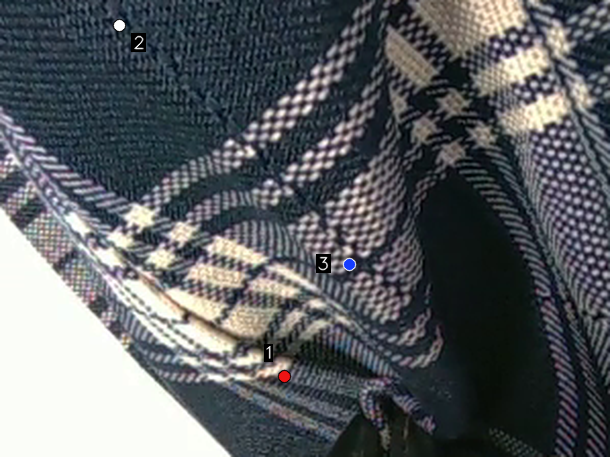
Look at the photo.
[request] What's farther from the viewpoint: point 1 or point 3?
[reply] point 1
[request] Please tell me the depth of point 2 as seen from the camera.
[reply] about 0.105 meters
